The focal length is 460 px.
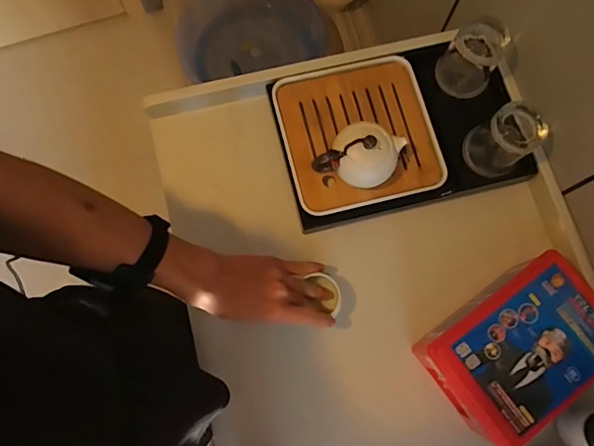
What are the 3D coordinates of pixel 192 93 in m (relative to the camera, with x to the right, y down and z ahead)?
(-0.145, -0.181, 0.635)

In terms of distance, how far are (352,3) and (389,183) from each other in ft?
2.211

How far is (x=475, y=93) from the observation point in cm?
65.6

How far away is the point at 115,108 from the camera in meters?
1.842

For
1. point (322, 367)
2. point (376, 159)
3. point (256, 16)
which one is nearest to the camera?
point (376, 159)

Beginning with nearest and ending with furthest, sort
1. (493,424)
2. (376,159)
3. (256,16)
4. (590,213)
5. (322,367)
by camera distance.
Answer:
(493,424), (376,159), (590,213), (322,367), (256,16)

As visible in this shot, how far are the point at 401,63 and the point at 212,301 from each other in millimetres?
419

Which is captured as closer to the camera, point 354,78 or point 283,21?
point 354,78

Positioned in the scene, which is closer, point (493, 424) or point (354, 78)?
point (493, 424)

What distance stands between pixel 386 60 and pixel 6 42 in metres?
1.517

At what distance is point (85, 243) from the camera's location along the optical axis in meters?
0.390

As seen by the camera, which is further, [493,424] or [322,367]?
[322,367]

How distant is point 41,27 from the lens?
1611 mm

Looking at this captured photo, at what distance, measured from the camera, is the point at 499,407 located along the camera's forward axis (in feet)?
1.583

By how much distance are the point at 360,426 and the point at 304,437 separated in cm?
9.6

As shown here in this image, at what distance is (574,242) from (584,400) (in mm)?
213

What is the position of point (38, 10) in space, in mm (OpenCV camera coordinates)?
(-901, -738, 1587)

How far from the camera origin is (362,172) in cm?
57.0

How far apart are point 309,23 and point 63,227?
33.54 inches

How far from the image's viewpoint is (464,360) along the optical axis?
0.493m

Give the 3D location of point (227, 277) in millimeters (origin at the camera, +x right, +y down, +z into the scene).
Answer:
(-75, 58, 488)

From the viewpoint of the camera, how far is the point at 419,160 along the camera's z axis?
2.013 ft

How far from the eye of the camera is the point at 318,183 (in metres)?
0.605
